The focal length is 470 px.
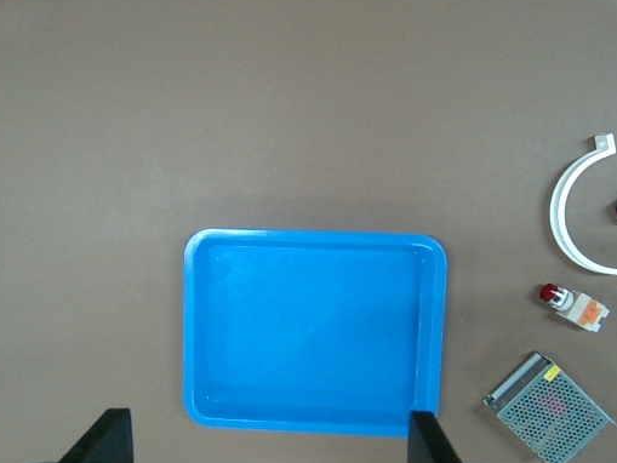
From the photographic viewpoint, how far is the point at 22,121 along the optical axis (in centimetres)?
62.9

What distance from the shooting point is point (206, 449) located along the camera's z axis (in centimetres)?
63.3

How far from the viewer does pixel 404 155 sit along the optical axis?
619 mm

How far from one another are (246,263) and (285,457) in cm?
27.5

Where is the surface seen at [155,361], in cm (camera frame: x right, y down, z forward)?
(-21.0, 17.9, 63.2)

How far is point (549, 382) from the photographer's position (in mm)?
582

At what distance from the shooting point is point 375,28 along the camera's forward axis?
0.616m

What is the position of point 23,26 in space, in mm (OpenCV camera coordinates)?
(-377, -271, 626)

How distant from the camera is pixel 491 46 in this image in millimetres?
613

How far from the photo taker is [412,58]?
616mm

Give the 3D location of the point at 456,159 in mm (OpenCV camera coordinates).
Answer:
(191, -93, 617)

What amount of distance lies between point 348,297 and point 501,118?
30.3 centimetres

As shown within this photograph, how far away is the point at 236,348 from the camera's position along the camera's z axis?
2.057 ft

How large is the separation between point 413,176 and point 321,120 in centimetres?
14.0

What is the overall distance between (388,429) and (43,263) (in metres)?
0.516

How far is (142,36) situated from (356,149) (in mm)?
317

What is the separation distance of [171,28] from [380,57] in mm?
273

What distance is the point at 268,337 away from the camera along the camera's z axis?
2.053 feet
